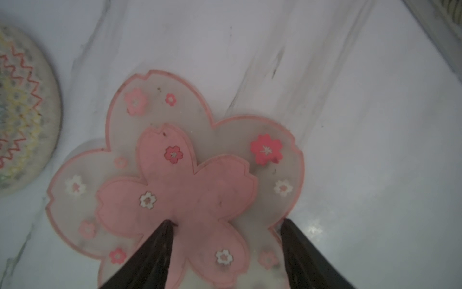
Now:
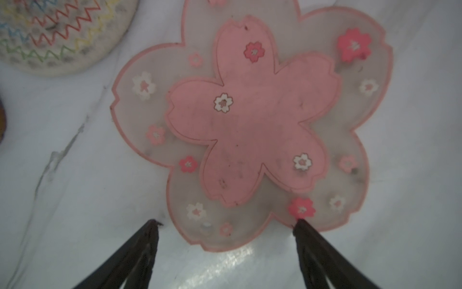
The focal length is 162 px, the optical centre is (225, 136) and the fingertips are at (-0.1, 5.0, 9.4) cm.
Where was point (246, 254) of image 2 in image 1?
out of view
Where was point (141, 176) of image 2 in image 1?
[79, 269]
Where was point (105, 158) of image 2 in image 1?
[50, 258]
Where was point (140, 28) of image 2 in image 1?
[66, 144]
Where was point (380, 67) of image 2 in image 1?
[292, 170]
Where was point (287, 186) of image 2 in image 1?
[210, 280]
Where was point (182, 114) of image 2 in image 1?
[111, 211]
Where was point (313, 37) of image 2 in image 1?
[227, 141]
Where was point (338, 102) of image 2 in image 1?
[255, 201]
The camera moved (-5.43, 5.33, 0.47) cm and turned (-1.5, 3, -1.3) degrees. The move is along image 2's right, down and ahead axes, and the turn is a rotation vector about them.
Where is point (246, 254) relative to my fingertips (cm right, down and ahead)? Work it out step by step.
Match in image 1: out of view, so can't triangulate
Depth ≈ 10.2 cm
Right of the camera ≈ 1.3 cm
Down from the camera ≈ 7.0 cm
From the fingertips = (right, down, depth) − fingertips = (1.3, 7.0, 10.2) − (-0.1, 5.0, 9.4) = (1.4, 2.0, 0.8) cm
Would closing now pinch that exact spot? no
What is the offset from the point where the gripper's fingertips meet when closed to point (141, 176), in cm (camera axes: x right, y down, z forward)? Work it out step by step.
Match in image 1: (79, 269)
Lens distortion: small
With the camera's turn undone = (79, 269) rotated by (1.5, -3, 1.3) degrees = (63, 265)
Disparity in y = 265 − 176 = 89 px
Pixels from centre = 265 − 136 = 129 px
Depth = (focal length × move down − pixels from centre × move ahead) ÷ disparity = (162 × 5.33 − 129 × 0.47) ÷ 89 = (863.46 − 60.63) ÷ 89 = 802.83 ÷ 89 = 9.0 cm
Right of the camera = (x − centre x) × depth ÷ focal length = (141 − 225) × 9.0 ÷ 162 = -4.7 cm
Down from the camera = (y − centre y) × depth ÷ focal length = (176 − 136) × 9.0 ÷ 162 = 2.2 cm
From the fingertips = (right, down, depth) − fingertips = (-4.7, 2.2, 9.0) − (-0.1, 5.0, 9.4) = (-4.6, -2.8, -0.4) cm
Would closing now pinch that exact spot? no
